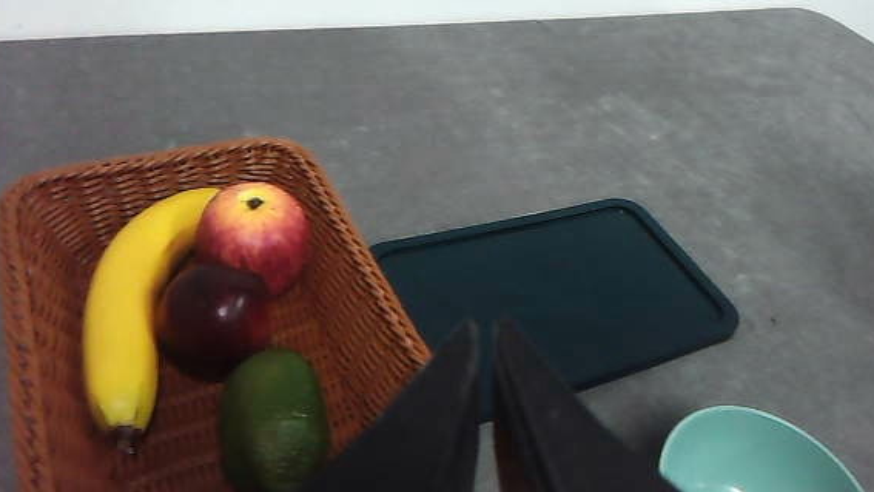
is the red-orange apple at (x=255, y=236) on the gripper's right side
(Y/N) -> N.
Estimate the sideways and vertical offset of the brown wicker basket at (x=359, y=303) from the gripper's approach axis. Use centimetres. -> left 8.0 and down 15.8
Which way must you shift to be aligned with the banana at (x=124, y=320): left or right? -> left
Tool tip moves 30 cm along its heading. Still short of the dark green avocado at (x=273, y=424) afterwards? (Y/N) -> N.
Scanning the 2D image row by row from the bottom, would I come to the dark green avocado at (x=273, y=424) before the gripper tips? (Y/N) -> Y.
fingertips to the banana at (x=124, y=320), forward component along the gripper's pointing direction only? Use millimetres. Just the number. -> 233
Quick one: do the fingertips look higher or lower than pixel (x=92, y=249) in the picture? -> Lower.
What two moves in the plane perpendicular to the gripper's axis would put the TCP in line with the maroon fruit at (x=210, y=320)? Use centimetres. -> left 15.4 and down 14.2
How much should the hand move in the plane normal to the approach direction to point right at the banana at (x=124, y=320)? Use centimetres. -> left 20.3 and down 14.3
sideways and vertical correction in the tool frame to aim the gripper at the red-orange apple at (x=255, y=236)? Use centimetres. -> left 14.3 and down 11.7
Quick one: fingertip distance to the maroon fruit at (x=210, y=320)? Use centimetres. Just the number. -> 31.1
